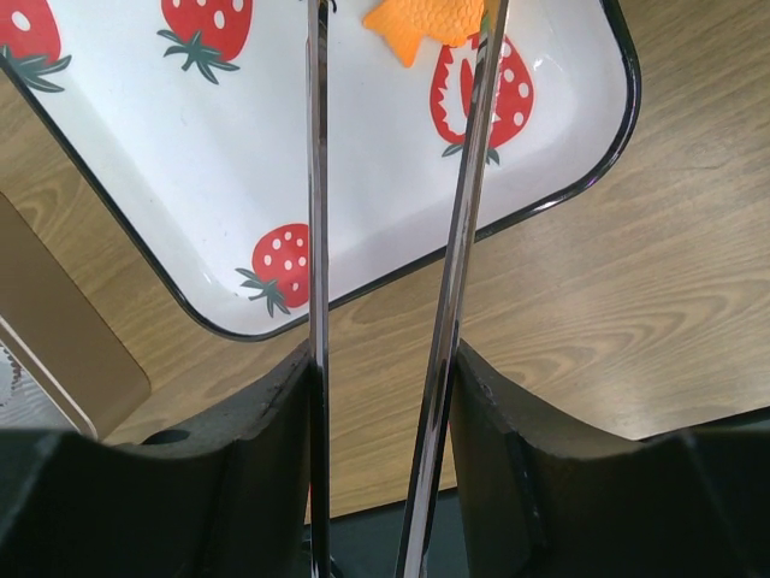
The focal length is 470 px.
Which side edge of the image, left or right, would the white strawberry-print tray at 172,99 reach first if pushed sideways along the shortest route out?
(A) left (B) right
A

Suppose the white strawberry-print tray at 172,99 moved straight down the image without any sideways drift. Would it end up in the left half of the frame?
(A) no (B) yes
B

